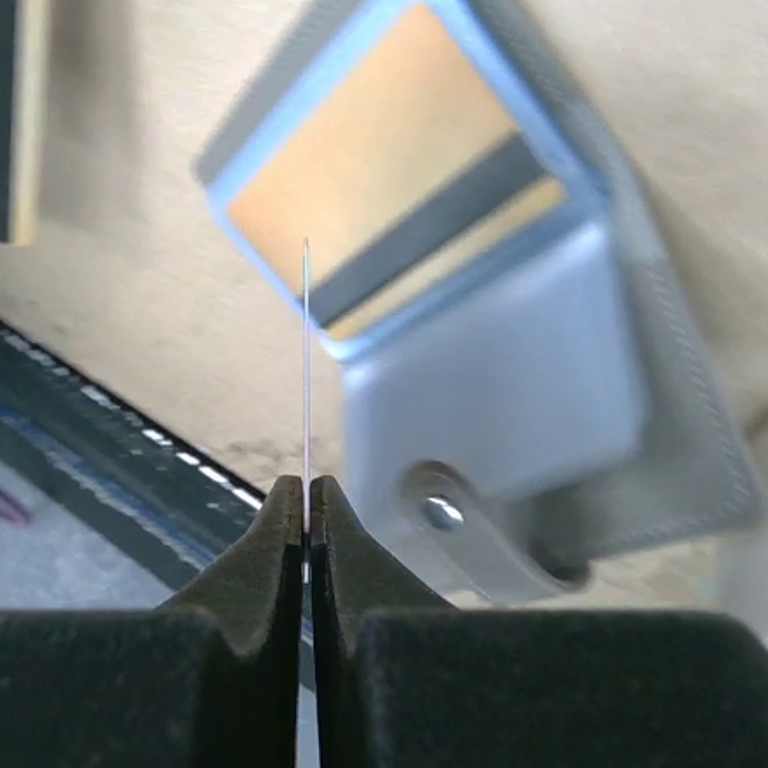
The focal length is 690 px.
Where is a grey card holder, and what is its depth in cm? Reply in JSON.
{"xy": [538, 431], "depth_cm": 14.9}
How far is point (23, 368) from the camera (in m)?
0.347
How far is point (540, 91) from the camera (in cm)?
15.5
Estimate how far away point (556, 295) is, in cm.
16.3
